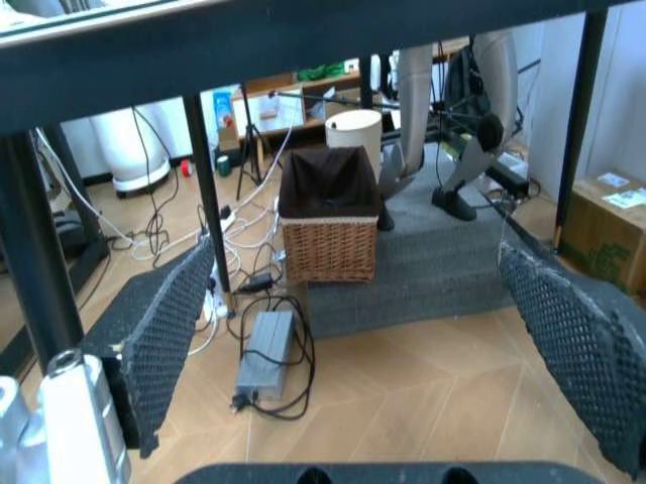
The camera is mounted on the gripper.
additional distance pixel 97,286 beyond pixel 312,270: 1.5 feet.
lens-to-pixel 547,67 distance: 4.9 feet.
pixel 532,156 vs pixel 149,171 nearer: Pixel 532,156.
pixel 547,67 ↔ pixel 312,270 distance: 4.4 feet.
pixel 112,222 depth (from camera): 6.7 feet.
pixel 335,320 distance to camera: 3.5 feet.
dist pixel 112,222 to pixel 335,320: 5.5 feet.
